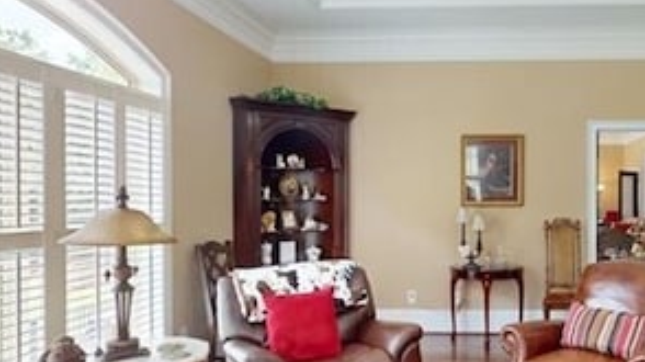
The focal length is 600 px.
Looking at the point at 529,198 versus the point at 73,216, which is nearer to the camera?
the point at 73,216

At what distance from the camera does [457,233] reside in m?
5.71

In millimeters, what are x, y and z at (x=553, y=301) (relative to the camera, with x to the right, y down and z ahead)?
(2050, 1076, 5010)

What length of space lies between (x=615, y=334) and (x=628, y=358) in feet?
0.59

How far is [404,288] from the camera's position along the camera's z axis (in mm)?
5842

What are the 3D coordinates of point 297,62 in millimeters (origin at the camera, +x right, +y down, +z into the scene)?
(-185, -1149, 6142)

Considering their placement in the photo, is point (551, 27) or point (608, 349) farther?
point (551, 27)

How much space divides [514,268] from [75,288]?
3.52 meters

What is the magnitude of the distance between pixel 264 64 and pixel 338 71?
0.69 m

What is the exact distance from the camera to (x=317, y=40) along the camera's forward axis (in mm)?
6024

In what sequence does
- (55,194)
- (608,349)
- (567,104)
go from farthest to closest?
(567,104)
(55,194)
(608,349)

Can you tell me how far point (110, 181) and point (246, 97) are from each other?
1.67m

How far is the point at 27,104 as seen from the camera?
3.39 m

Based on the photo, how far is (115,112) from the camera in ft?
13.1

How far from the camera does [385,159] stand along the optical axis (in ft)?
19.4

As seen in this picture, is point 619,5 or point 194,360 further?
point 619,5

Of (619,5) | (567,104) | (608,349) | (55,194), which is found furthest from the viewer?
(567,104)

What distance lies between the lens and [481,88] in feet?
18.5

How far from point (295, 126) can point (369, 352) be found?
2.76 m

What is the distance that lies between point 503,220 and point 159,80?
3199 millimetres

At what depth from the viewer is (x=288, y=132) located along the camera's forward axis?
19.6 feet

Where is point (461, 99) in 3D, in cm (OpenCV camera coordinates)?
(136, -79, 570)

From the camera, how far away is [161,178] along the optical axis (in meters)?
4.45
